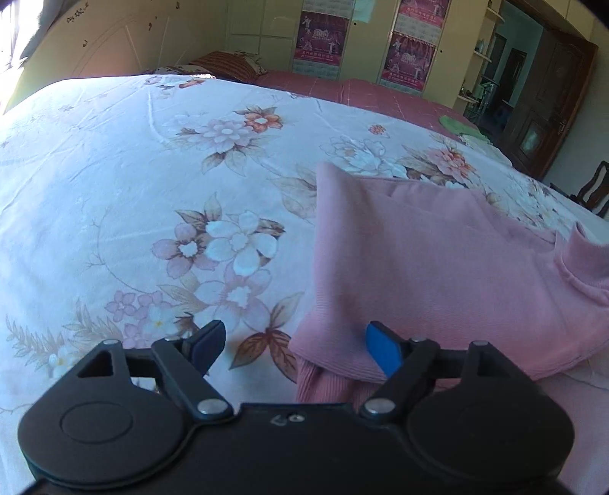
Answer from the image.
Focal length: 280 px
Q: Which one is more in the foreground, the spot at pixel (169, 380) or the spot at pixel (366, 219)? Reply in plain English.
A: Closer: the spot at pixel (169, 380)
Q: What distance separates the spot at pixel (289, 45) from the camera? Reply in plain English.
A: Its depth is about 188.1 cm.
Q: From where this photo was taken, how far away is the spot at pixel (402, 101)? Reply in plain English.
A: 143.9 cm.
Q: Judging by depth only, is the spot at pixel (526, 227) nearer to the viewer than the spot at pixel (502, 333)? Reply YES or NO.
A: NO
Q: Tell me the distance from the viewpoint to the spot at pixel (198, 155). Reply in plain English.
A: 27.5 cm or so.
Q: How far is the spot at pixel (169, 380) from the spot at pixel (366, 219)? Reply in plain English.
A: Estimated: 19.9 cm.
